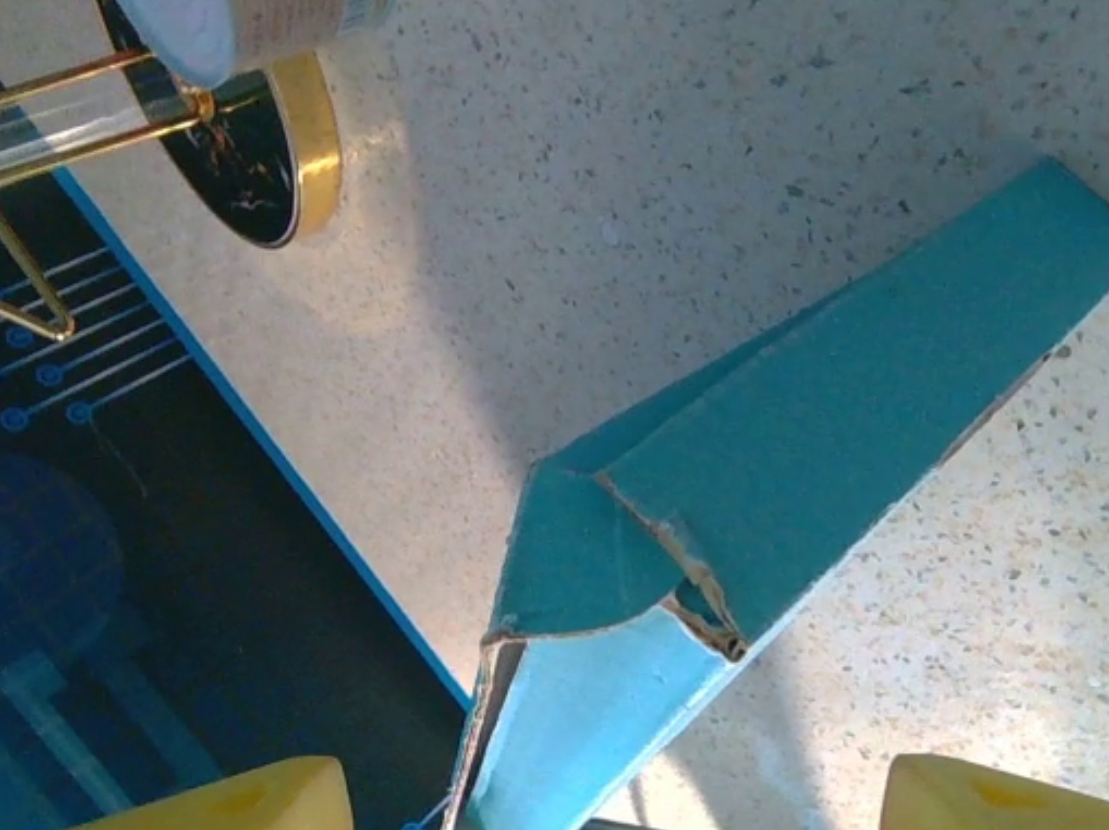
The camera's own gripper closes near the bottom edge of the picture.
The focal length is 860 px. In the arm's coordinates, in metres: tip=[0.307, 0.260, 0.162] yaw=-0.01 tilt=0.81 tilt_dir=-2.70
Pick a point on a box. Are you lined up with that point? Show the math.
Box: pixel (818, 454)
Where the gripper would land if lowered straight down: (734, 677)
Error right in the picture ≈ -0.010 m (measured parallel to the ground, though from here the point appears right of the landing spot)
Error up in the picture ≈ 0.010 m
Picture right, in the arm's axes = (cos(yaw), sin(yaw)) = (cos(-0.01), sin(-0.01)) = (1.000, -0.010)
Picture up, in the arm's axes = (-sin(yaw), cos(yaw)) = (0.010, 1.000)
Move = error right × picture right + error up × picture up = -0.010 × (1.000, -0.010) + 0.010 × (0.010, 1.000) = (-0.010, 0.010) m
Target = tip + move = (0.307, 0.260) + (-0.010, 0.010) = (0.297, 0.270) m
Length of the move = √((-0.010)² + 0.010²) = 0.014 m
Lined up (within 0.02 m)? 0.014 < 0.02, so yes
